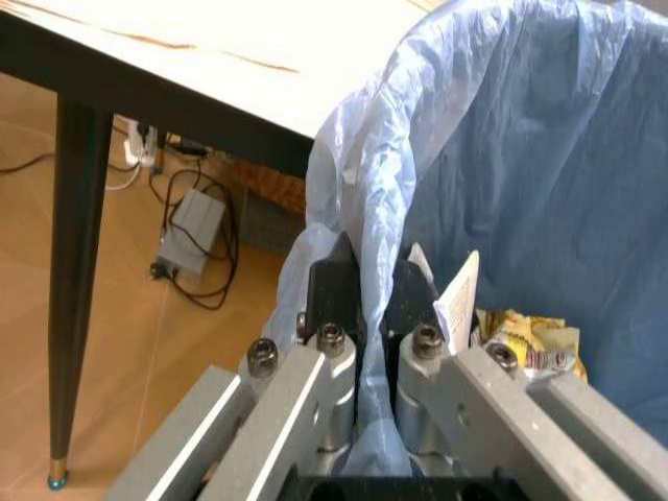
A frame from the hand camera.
Which sits further from the lens, the surface at [86, 292] or the surface at [276, 198]? Use a full sentence. Between the surface at [276, 198] and the surface at [86, 292], the more distant from the lens is the surface at [276, 198].
Which sits further from the lens, the surface at [321, 31] or the surface at [150, 138]? Use a full sentence. Between the surface at [150, 138] and the surface at [321, 31], the more distant from the lens is the surface at [150, 138].
Which sits further from the lens, the surface at [60, 245] or the surface at [214, 310]? Use a full sentence. Between the surface at [214, 310] and the surface at [60, 245], the more distant from the lens is the surface at [214, 310].
The surface at [276, 198] from the surface at [26, 151], distance? Use cm. Reply in plain English. Straight-line distance, the surface at [276, 198] to the surface at [26, 151]: 75 centimeters.
